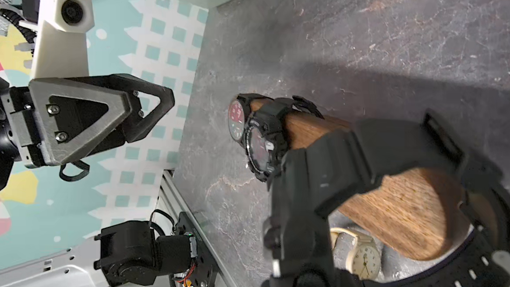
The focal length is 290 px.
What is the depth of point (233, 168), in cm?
48.9
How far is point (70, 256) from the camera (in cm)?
43.8
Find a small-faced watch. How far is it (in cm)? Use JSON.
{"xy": [363, 264], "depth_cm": 24.0}
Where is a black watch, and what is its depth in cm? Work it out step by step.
Location: (263, 139)
Edges: (252, 111), (288, 143)
Span in the image = sqrt((288 - 252)^2 + (143 - 111)^2) = 48 px
Physical span: about 4.0 cm
Distance from the camera = focal length * physical span / span in the image = 290 * 4.0 / 48 = 24.2 cm
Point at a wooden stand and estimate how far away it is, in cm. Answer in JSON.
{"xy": [409, 213], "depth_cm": 15.1}
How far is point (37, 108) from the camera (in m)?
0.237
